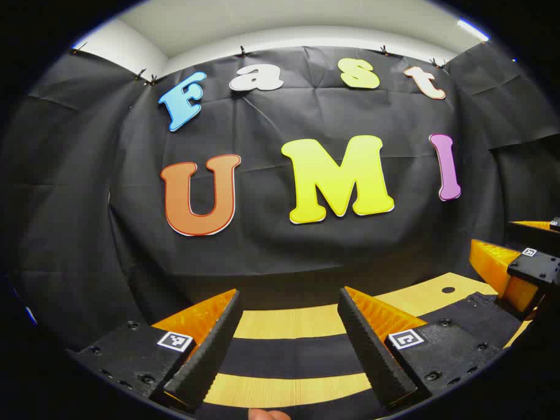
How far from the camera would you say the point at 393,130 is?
1.842 ft

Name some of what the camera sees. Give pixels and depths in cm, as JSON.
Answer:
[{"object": "jeans", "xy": [294, 355], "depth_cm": 33.6}]

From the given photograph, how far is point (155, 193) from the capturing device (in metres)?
0.65

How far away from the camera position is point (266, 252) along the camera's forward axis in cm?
59.8

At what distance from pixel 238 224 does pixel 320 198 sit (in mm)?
272

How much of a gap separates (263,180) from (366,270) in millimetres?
469

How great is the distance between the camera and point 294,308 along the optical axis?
0.60 metres

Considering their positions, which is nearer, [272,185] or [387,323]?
[387,323]

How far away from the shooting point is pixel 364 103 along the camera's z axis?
597mm

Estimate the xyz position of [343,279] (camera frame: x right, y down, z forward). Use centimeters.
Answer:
(20.2, 25.5, 57.7)

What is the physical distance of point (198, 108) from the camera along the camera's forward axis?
651 millimetres

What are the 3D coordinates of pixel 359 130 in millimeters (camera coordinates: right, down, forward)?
(271, -315, 591)

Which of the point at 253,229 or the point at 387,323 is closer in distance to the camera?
the point at 387,323

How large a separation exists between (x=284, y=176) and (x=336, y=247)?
0.30m

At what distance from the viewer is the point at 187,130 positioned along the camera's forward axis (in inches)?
25.44

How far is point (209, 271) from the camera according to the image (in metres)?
0.61

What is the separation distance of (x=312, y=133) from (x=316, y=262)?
475 millimetres
